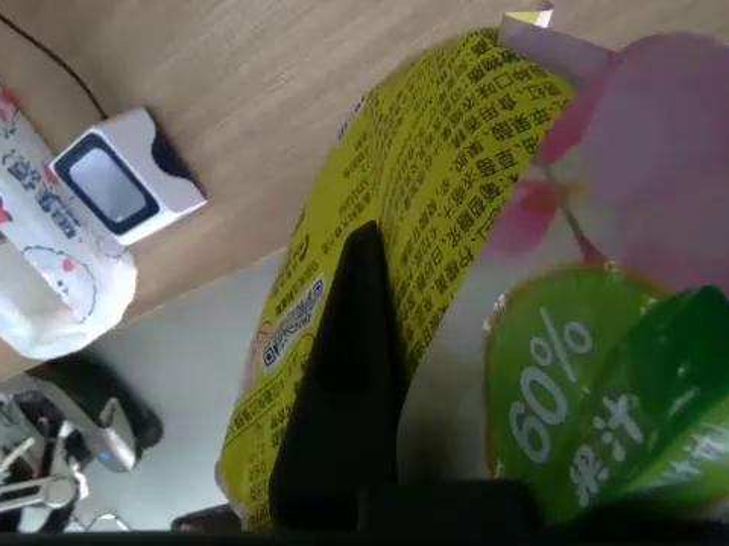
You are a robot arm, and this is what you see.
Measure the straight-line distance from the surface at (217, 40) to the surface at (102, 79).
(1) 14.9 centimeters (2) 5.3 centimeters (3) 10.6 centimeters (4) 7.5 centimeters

1

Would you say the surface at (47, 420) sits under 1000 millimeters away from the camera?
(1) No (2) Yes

1

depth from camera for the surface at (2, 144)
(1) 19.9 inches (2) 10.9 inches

1

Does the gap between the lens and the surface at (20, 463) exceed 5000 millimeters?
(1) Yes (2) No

2

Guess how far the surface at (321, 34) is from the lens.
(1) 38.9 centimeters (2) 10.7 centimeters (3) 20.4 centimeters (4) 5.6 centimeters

1

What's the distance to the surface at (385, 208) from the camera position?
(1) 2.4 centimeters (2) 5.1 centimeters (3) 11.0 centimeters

3

